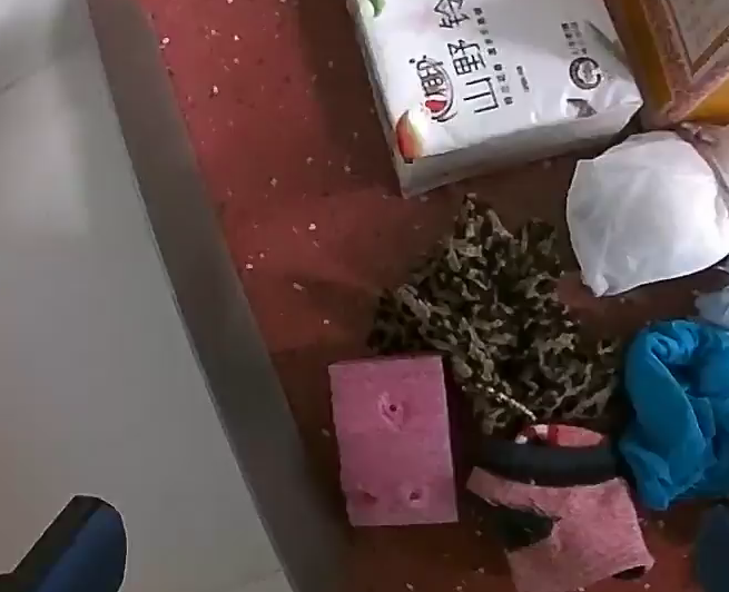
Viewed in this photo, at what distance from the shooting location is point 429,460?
26.8 cm

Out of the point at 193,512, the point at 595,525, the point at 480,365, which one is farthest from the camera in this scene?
the point at 193,512

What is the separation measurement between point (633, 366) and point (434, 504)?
0.098 meters

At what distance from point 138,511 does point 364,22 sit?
0.772ft

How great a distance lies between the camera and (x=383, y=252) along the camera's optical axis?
296 mm

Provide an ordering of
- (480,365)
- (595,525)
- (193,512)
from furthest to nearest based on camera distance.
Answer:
(193,512), (480,365), (595,525)

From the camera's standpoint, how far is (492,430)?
26.3cm

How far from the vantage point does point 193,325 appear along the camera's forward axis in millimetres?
208

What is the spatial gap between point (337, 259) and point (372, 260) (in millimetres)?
15

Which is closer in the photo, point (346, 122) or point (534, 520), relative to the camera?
point (534, 520)

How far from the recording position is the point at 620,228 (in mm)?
239

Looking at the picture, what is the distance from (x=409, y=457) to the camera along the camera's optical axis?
0.270 m

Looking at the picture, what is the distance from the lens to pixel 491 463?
25.7 centimetres

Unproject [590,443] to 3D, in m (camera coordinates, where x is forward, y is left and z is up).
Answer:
(0.257, -0.089, -0.059)

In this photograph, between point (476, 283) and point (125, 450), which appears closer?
point (476, 283)

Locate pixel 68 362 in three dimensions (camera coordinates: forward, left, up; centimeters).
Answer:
(30.5, 14.2, -3.1)

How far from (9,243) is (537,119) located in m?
0.255

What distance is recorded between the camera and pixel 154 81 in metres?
0.279

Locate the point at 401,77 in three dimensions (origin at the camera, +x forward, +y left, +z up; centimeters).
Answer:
(23.4, -1.2, 7.8)

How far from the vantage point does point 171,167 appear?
0.256m

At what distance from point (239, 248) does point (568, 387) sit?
15.4 centimetres

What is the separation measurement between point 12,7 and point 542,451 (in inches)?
11.58

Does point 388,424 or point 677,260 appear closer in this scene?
point 677,260
